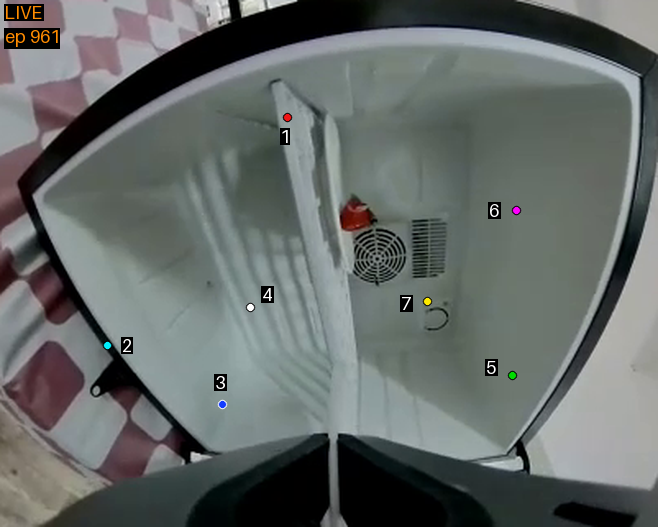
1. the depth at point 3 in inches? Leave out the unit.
13
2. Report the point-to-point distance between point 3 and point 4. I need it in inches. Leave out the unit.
6
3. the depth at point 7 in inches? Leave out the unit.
14
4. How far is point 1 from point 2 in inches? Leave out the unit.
11
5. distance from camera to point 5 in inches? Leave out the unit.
8
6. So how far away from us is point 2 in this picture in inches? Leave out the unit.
8
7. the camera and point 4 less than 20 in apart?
yes
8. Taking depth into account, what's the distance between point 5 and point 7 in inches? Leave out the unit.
7
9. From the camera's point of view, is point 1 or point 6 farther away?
point 6
